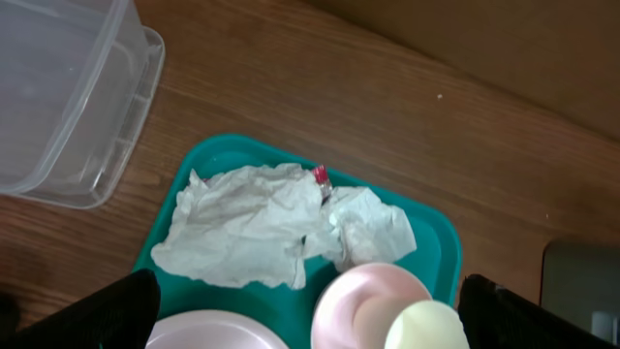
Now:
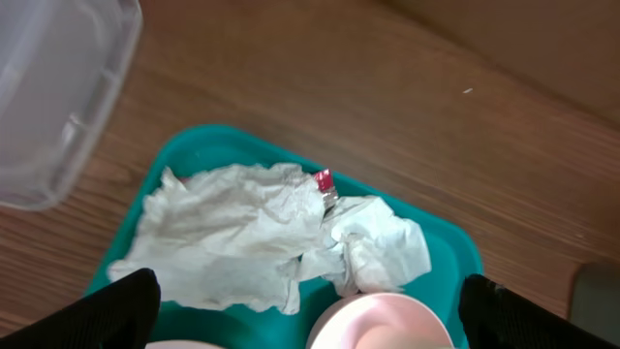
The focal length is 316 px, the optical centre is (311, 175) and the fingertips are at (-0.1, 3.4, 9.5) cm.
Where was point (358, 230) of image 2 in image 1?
[352, 216]
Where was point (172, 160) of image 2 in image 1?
[195, 164]
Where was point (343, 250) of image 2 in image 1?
[340, 233]
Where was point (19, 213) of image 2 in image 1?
[73, 213]
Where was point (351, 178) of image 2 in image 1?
[343, 174]
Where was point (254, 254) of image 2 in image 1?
[266, 235]
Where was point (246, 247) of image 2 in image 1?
[259, 229]
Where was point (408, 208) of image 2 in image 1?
[394, 197]
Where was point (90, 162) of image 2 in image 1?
[126, 169]
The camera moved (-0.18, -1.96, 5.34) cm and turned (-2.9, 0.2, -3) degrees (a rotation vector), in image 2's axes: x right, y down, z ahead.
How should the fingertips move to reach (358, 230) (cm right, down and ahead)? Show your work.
Same point in image 1: (352, 216)
Lens distortion: small
Without the rotation = (352, 216) rotated by (2.9, -0.2, 3) degrees = (349, 202)
Disparity in y = 202 - 230 = -28 px
Pixels from centre = 202 - 175 = 27 px
Depth = (focal length · move down - pixels from centre · move ahead) / disparity = (316 · (-1.96) - 27 · 5.34) / (-28) = (-619.36 - 144.18) / (-28) = -763.54 / (-28) = 27.3 cm
Right of the camera = (x - centre x) · depth / focal length = (358 - 311) · 27.3 / 316 = 4.1 cm
Down from the camera = (y - centre y) · depth / focal length = (230 - 175) · 27.3 / 316 = 4.8 cm
From the fingertips = (right, down, depth) - fingertips = (4.1, 4.8, 27.3) - (-0.1, 3.4, 9.5) = (4.2, 1.4, 17.8) cm
Is that point where the fingertips would close? no
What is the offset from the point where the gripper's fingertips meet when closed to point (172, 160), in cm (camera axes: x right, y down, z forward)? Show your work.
Same point in image 1: (195, 164)
Lens distortion: small
Without the rotation = (195, 164) rotated by (2.9, -0.2, 3) degrees = (194, 142)
Disparity in x = 194 - 172 = 22 px
Pixels from centre = 194 - 311 = -117 px
Depth = (focal length · move right - pixels from centre · move ahead) / disparity = (316 · (-0.18) - (-117) · 5.34) / 22 = (-56.88 - (-624.78)) / 22 = 567.9 / 22 = 25.8 cm
Right of the camera = (x - centre x) · depth / focal length = (172 - 311) · 25.8 / 316 = -11.3 cm
Down from the camera = (y - centre y) · depth / focal length = (160 - 175) · 25.8 / 316 = -1.2 cm
From the fingertips = (right, down, depth) - fingertips = (-11.3, -1.2, 25.8) - (-0.1, 3.4, 9.5) = (-11.2, -4.6, 16.3) cm
Is that point where the fingertips would close? no
